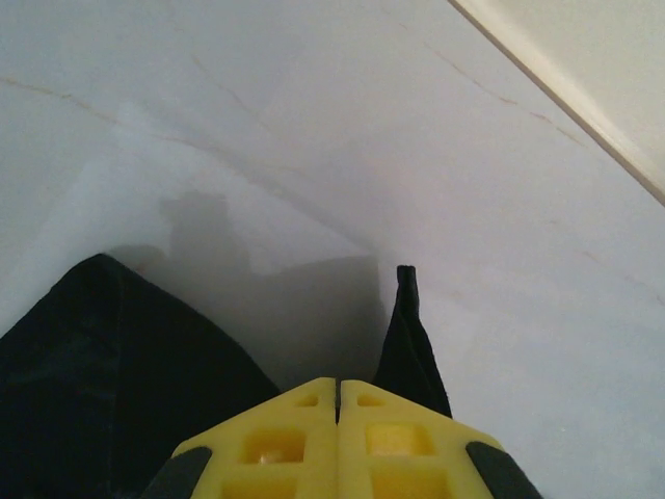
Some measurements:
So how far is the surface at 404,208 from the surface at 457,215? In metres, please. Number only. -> 0.038
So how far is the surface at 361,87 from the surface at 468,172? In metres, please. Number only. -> 0.085
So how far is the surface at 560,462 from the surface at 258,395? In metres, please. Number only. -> 0.243
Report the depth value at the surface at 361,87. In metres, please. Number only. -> 0.231
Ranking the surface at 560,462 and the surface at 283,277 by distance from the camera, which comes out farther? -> surface at 560,462
